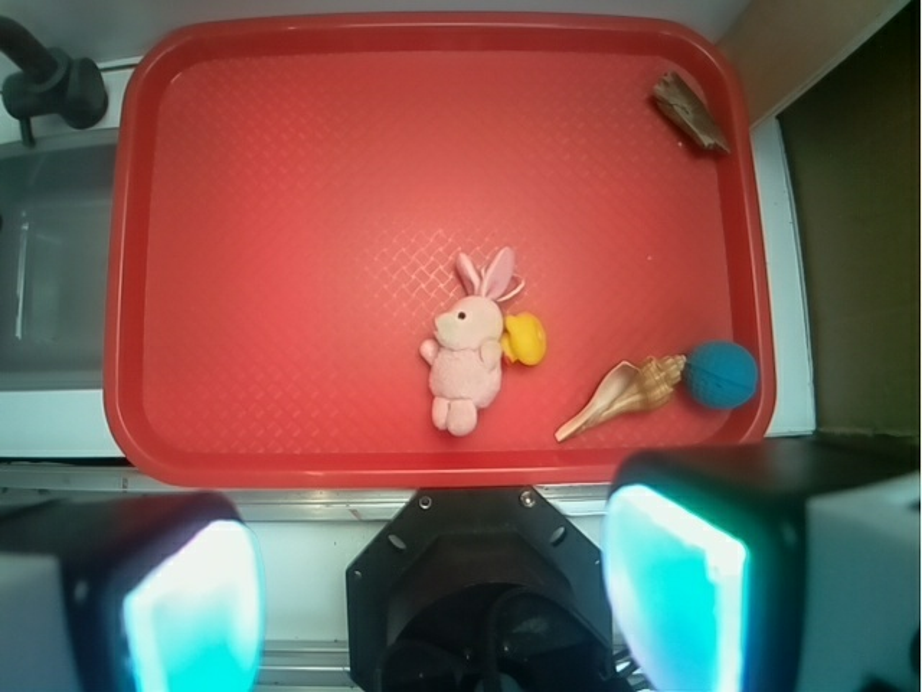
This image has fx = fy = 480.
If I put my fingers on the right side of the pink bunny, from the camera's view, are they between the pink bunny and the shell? yes
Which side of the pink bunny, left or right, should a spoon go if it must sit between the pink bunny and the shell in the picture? right
